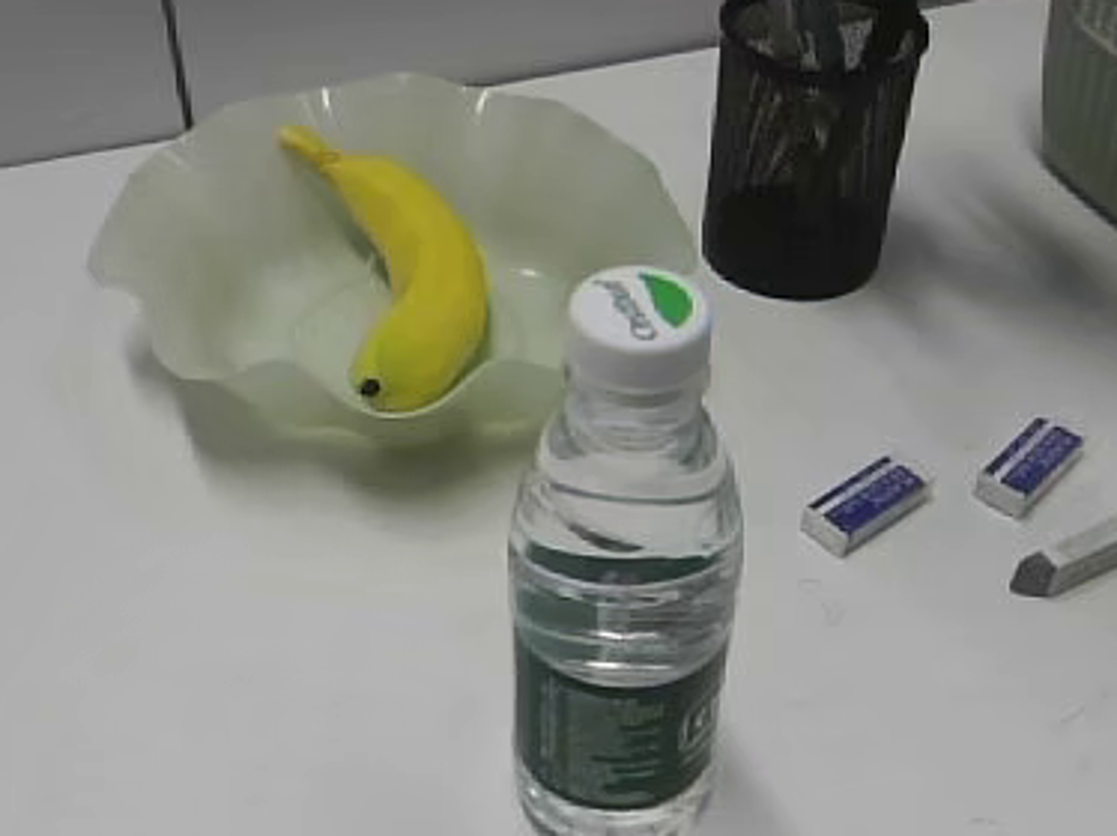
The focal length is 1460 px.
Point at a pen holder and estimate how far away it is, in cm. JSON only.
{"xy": [804, 138], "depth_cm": 56.4}
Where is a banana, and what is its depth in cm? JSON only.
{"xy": [428, 338], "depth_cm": 50.8}
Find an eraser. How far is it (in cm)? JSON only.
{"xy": [852, 512], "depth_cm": 50.9}
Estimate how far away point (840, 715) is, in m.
0.461
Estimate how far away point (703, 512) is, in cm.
33.9
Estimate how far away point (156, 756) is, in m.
0.438
